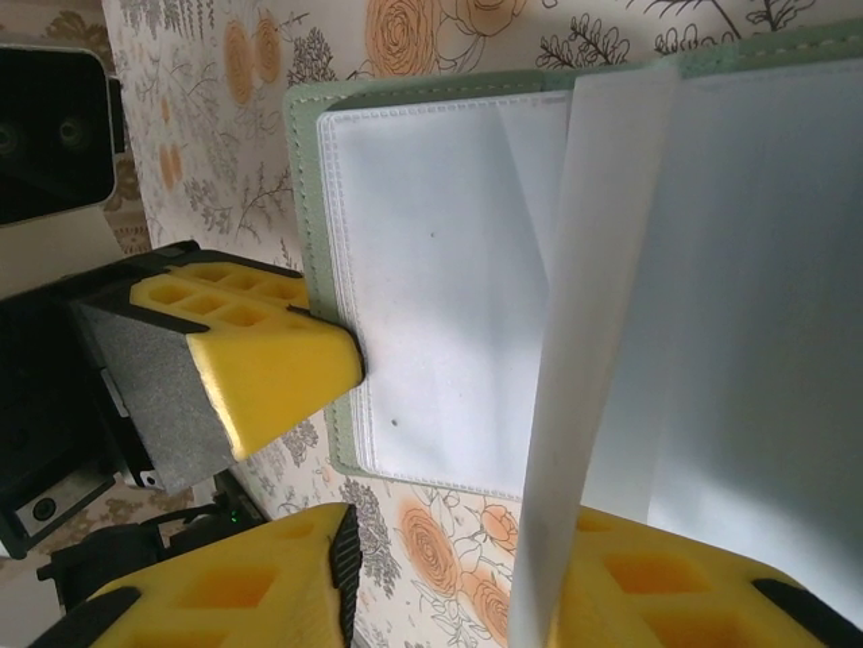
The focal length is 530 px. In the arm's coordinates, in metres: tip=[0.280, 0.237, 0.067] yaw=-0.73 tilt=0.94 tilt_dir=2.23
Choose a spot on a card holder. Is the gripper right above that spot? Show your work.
Card holder: at (432, 270)
Spot straight below the gripper: (619, 434)
Gap right in the image ≈ -0.033 m
Gap up in the image ≈ 0.037 m
Image right, in the arm's axes = (cos(yaw), sin(yaw)) = (cos(-0.73), sin(-0.73)) = (0.745, -0.667)
Image up, in the arm's axes = (-sin(yaw), cos(yaw)) = (0.667, 0.745)
Move = gap right × image right + gap up × image up = -0.033 × (0.745, -0.667) + 0.037 × (0.667, 0.745) = (0.000, 0.050) m
New position = tip + move = (0.280, 0.237) + (0.000, 0.050) = (0.280, 0.287) m
Distance to move = √(0.000² + 0.050²) = 0.050 m
Lined up (within 0.02 m)? 0.050 ≥ 0.02, so no
